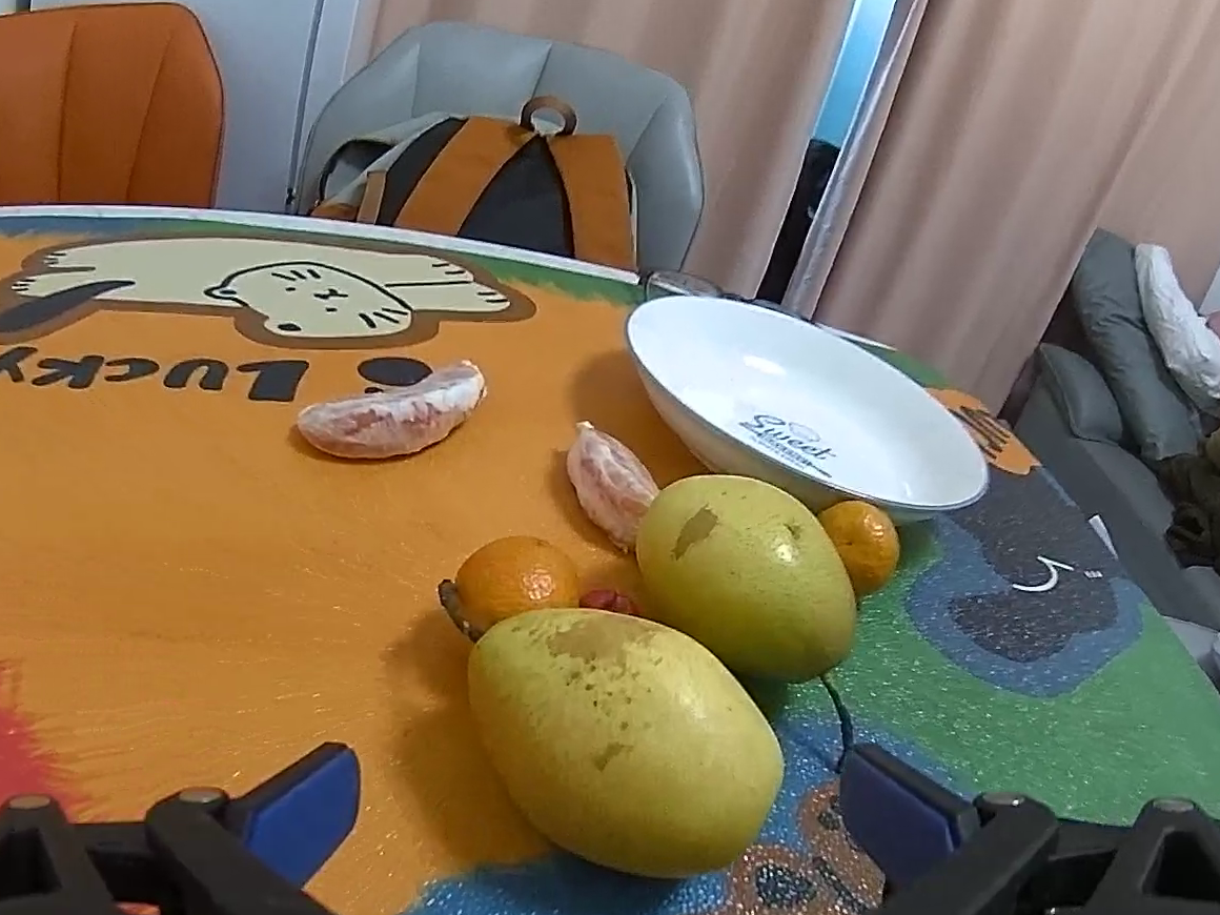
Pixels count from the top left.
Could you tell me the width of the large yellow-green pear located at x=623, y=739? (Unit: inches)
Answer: 3.1in wide.
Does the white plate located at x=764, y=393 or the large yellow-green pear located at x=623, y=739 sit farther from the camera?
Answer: The white plate lies farther out.
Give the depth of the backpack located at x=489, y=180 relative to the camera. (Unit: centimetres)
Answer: I'd estimate 74.6cm.
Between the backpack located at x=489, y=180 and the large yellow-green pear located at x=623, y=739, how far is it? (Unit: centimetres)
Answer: ~73.8cm
